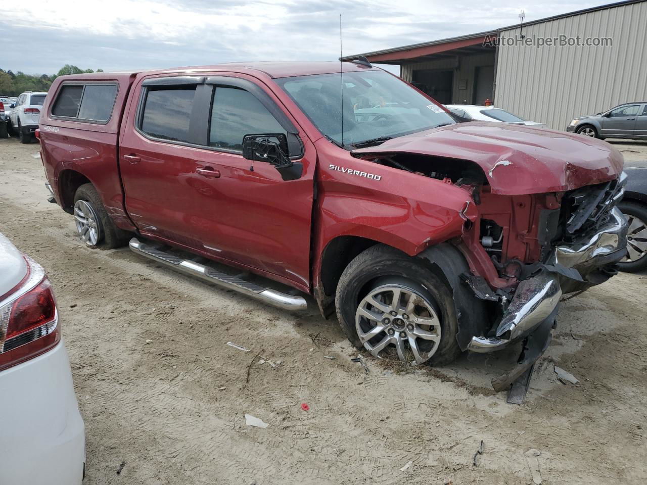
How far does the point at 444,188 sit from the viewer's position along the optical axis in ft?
9.12

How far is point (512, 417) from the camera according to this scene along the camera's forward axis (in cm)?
279

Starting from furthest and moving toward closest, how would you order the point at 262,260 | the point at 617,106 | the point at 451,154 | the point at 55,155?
1. the point at 617,106
2. the point at 55,155
3. the point at 262,260
4. the point at 451,154

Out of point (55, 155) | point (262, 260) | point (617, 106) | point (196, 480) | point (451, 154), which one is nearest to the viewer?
point (196, 480)

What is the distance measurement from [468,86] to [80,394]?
84.7 ft

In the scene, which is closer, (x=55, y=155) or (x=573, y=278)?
(x=573, y=278)

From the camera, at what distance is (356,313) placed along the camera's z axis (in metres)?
3.30

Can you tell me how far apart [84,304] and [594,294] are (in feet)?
14.6

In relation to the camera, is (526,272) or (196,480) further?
(526,272)

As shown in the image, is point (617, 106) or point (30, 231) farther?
point (617, 106)

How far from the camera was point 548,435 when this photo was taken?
8.64 ft

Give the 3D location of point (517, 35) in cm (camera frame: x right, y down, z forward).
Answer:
(739, -787, 1905)

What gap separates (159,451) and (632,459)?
2.37 m

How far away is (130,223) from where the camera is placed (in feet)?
16.6

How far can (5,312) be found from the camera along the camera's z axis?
5.52ft

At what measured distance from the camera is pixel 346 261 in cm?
352

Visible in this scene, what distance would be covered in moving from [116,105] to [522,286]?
4.05m

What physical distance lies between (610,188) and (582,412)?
1595 millimetres

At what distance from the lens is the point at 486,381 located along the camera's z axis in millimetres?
3121

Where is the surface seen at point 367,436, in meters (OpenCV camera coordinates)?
(0.24, 1.04, 2.67)

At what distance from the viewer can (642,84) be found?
16.6 metres

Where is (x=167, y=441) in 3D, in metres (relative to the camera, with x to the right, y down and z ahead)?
(-0.83, 1.07, 2.68)

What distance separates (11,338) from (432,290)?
6.93 ft
